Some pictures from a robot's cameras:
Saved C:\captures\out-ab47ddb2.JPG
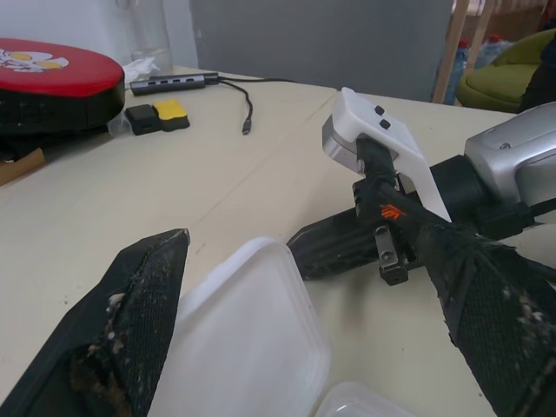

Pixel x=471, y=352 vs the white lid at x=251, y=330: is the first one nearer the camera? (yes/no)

Yes

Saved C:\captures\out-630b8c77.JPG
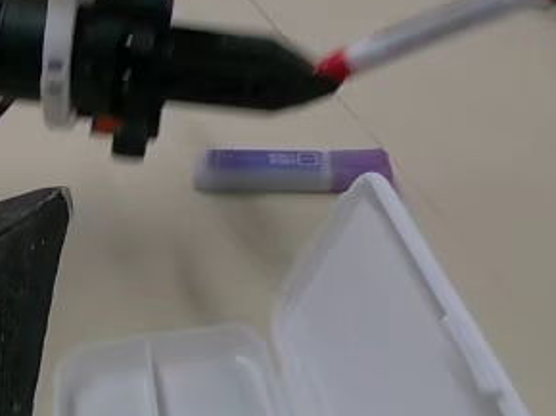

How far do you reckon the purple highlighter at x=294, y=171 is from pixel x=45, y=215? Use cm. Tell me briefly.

Just about 33.6 centimetres.

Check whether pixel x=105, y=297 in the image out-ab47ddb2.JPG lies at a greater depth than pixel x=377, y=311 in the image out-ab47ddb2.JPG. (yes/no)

No

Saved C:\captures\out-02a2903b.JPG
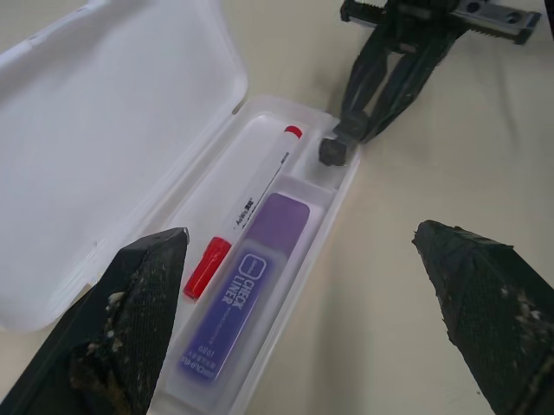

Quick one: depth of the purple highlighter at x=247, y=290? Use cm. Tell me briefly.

Looks like 16.4 centimetres.

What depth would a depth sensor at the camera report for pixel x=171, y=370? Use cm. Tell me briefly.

The depth is 14.8 centimetres.

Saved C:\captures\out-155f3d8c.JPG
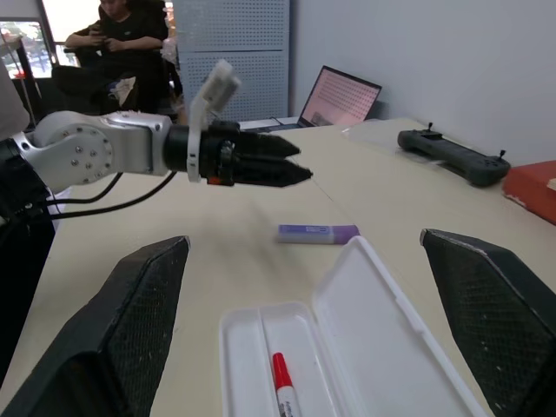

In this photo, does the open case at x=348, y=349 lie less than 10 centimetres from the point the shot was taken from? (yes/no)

No

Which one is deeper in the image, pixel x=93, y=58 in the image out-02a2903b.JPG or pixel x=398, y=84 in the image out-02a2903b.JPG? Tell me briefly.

It's pixel x=398, y=84 in the image out-02a2903b.JPG.

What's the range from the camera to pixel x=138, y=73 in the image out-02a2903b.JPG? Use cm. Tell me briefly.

Looks like 17.0 centimetres.

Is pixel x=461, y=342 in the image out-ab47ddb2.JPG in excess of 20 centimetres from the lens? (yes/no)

No

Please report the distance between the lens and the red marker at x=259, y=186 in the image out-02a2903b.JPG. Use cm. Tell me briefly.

The red marker at x=259, y=186 in the image out-02a2903b.JPG sits about 20.3 centimetres away.

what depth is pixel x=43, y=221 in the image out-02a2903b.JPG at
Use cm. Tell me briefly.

It's about 14.4 centimetres away.

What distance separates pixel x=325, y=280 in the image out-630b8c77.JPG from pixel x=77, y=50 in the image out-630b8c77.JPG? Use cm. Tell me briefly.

Approximately 13.1 centimetres.

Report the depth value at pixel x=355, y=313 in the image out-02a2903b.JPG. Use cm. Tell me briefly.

Around 17.2 centimetres.

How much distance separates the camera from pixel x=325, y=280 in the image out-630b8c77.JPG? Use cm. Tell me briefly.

30.3 centimetres, roughly.

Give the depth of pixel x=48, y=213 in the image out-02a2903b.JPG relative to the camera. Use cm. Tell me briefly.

14.5 centimetres from the camera.

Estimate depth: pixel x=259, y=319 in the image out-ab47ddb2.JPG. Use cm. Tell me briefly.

14.2 centimetres.

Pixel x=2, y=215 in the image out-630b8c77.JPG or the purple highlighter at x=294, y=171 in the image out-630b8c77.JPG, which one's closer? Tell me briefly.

Pixel x=2, y=215 in the image out-630b8c77.JPG is nearer the lens.

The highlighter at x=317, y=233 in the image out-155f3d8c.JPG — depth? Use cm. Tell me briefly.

43.6 centimetres or so.

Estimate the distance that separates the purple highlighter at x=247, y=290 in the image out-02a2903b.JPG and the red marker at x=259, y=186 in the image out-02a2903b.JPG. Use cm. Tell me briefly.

About 6.5 centimetres, straight-line.

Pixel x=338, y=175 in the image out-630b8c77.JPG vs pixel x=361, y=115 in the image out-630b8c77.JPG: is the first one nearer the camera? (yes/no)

Yes

